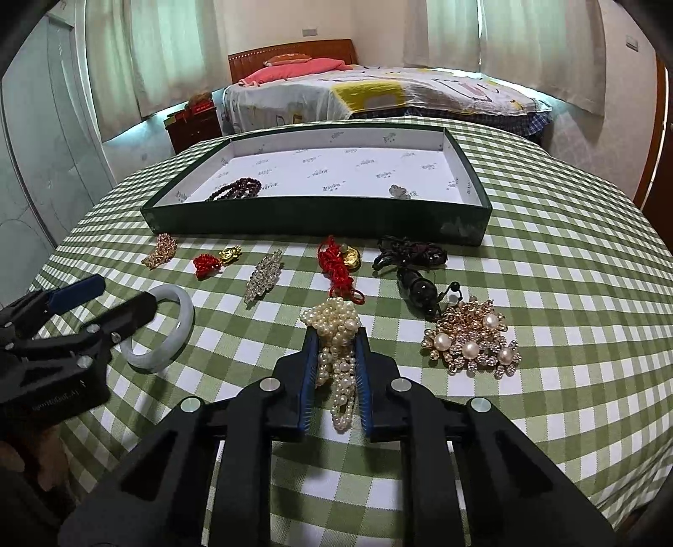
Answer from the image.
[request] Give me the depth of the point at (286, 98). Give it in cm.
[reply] 75.7 cm
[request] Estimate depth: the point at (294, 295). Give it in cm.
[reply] 16.4 cm
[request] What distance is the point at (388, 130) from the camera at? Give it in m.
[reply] 0.314 m
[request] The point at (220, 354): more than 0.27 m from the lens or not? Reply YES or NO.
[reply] NO
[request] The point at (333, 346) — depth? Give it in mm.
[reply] 117 mm
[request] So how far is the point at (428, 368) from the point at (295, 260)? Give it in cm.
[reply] 11.8 cm
